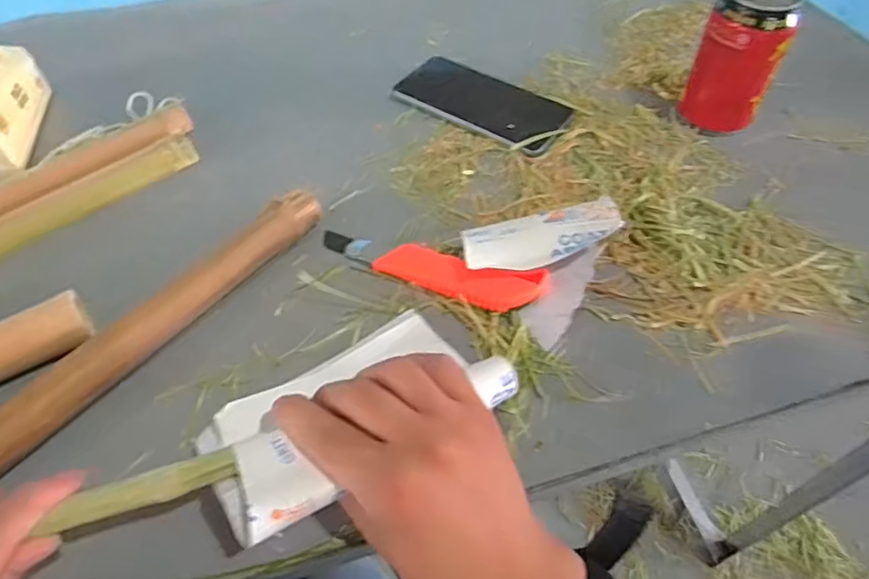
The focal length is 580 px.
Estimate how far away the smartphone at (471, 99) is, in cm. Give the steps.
Edge pixels: (407, 74), (556, 134)
Real size parallel to the image plane ≈ 14.9 cm
Apparent size = √((556 - 407)² + (134 - 74)²) = 161 px
Distance = focal length × real size / apparent size = 580 × 14.9 / 161 = 53.7 cm
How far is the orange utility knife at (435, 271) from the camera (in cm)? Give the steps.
Edge pixels: (323, 244), (547, 288)
Real size parallel to the image plane ≈ 16.1 cm
Apparent size = √((547 - 323)² + (288 - 244)²) = 228 px
Distance = focal length × real size / apparent size = 580 × 16.1 / 228 = 41.0 cm
